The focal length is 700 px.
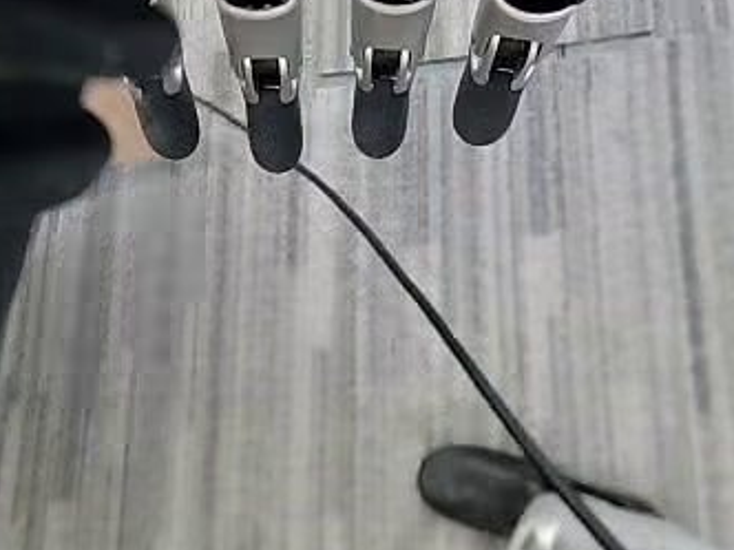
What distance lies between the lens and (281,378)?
635 millimetres

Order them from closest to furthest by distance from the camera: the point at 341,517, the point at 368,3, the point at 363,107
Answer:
the point at 368,3 → the point at 363,107 → the point at 341,517

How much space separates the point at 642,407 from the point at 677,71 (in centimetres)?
30.1

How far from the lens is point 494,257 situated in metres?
0.651

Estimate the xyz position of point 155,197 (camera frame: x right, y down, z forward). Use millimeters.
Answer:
(-217, -80, 692)

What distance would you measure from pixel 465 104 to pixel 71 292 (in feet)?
1.927

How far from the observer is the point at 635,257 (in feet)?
2.106

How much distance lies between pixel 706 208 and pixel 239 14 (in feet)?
1.945

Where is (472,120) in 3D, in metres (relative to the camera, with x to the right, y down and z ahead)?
(0.026, -0.039, 0.187)

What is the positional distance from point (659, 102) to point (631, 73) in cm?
3.7

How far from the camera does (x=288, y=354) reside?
2.101ft

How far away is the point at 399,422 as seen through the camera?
0.619m

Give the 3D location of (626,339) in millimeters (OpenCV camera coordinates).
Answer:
(210, 54, 624)

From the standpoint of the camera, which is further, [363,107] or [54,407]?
[54,407]

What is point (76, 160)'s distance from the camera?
0.060 metres

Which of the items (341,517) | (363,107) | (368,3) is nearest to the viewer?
(368,3)

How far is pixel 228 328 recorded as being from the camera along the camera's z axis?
65.1 centimetres

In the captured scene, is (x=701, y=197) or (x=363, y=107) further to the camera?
(x=701, y=197)

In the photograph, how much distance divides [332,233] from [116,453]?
0.969ft

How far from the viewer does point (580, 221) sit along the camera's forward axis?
653mm

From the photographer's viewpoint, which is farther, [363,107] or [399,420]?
[399,420]

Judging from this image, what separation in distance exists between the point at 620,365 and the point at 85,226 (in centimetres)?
51.7

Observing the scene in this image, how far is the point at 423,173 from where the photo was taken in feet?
2.216
